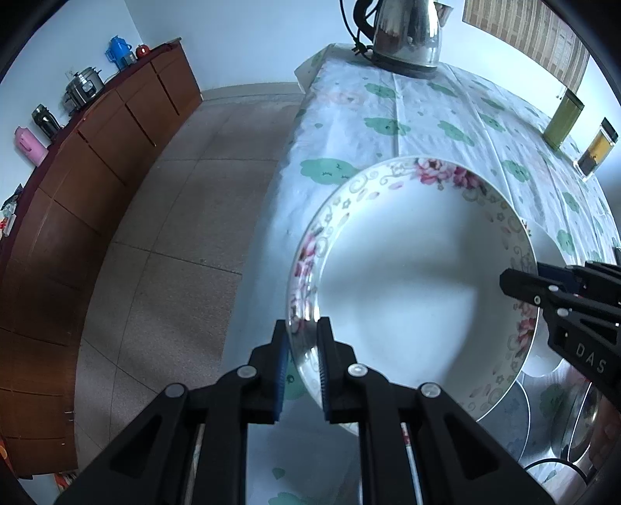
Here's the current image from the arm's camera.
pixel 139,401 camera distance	0.91 m
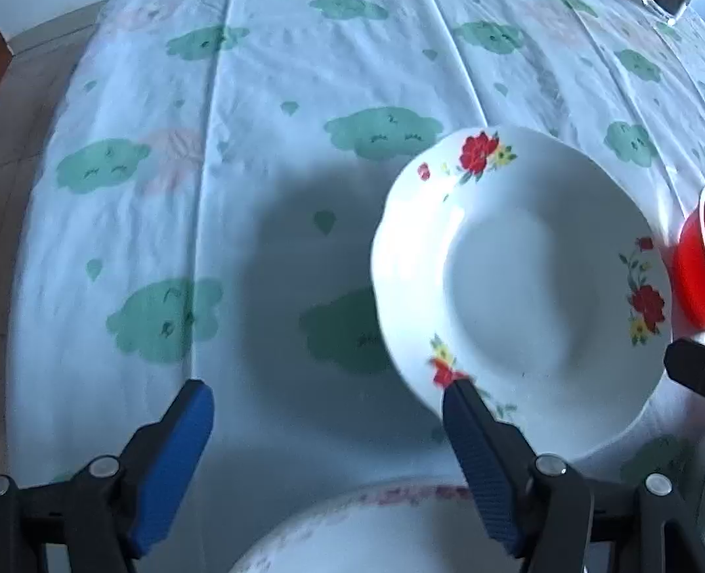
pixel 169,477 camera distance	0.08 m
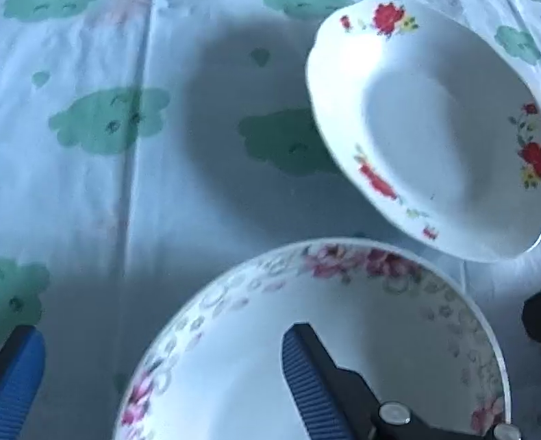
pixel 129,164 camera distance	0.21 m
